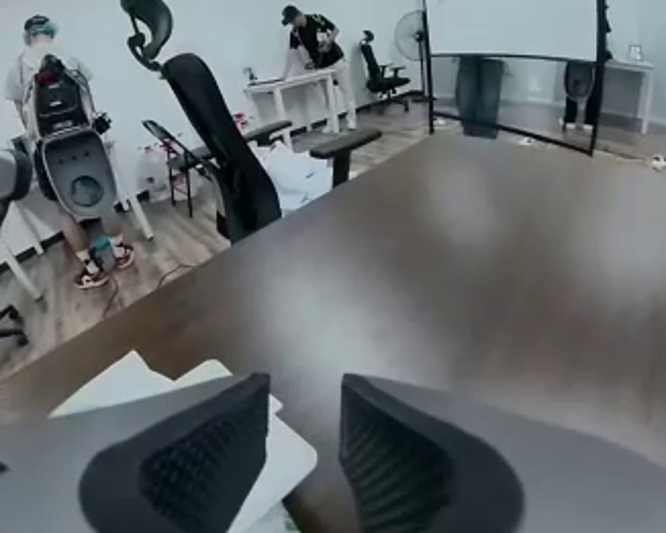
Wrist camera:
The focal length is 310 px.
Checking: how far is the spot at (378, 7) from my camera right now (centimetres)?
367.1 centimetres.
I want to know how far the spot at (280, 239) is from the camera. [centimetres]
About 33.9 centimetres.
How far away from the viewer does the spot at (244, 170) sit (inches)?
Depth: 32.7 inches.
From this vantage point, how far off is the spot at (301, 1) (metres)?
The depth is 2.865 metres.
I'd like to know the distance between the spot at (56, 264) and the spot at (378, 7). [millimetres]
I'd say 5172 millimetres.
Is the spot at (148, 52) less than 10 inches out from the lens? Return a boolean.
False
